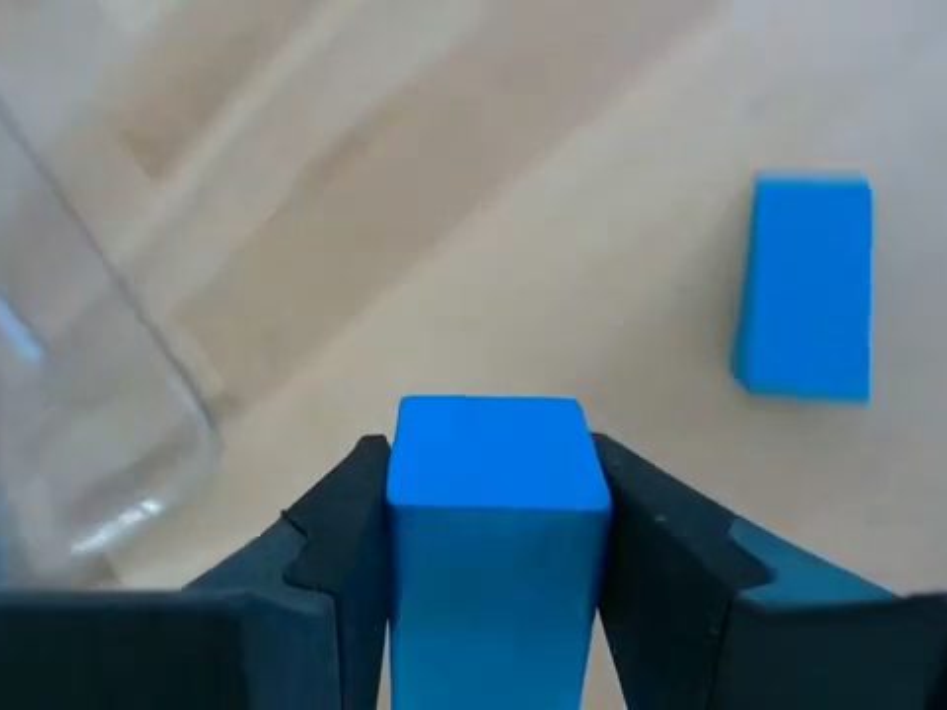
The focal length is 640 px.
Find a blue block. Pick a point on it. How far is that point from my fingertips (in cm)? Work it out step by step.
Where the fingertips would meet: pixel (482, 472), depth: about 11.0 cm
Blue block: pixel (500, 499), depth: about 8.4 cm
Forward = object depth - fingertip depth = 8.4 - 11.0 = -2.6 cm
Right of the fingertips: about 0.0 cm
Down from the fingertips: about -0.1 cm
Total distance = sqrt(forward^2 + right^2 + down^2) = sqrt((-2.6)^2 + 0.0^2 + (-0.1)^2) = 2.6 cm
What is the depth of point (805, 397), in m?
0.200
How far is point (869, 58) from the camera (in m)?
0.184
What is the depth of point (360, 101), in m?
0.232
